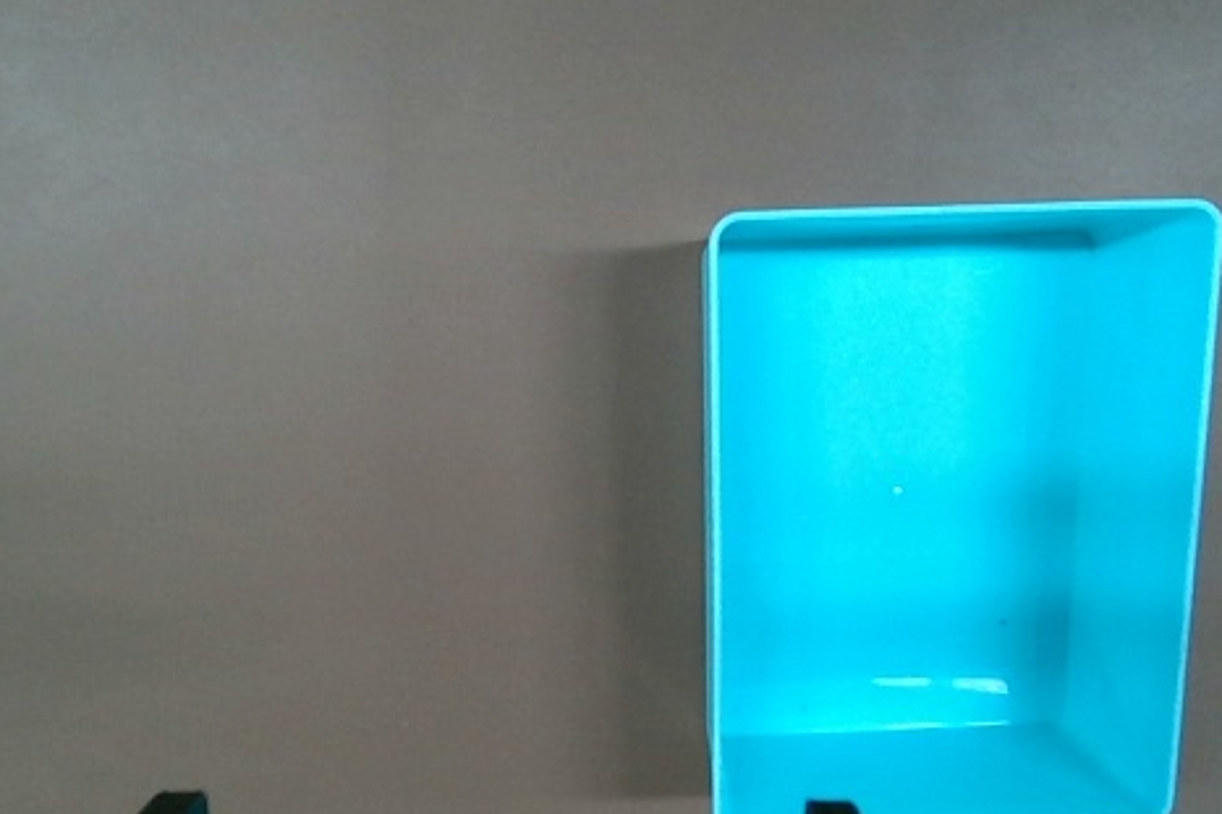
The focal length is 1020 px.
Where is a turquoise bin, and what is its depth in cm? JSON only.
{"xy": [956, 409], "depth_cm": 59.0}
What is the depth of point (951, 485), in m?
0.599
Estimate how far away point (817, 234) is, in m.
0.546
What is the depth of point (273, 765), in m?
0.626
